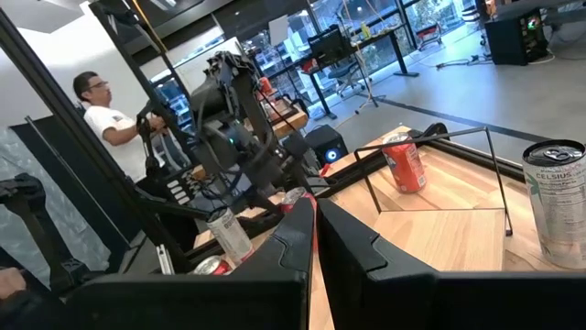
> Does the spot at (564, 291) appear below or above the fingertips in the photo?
below
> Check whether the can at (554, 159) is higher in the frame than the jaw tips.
yes
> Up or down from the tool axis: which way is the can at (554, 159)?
down
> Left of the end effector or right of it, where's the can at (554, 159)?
right
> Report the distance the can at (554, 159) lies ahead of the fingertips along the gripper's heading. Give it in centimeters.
19.1 cm
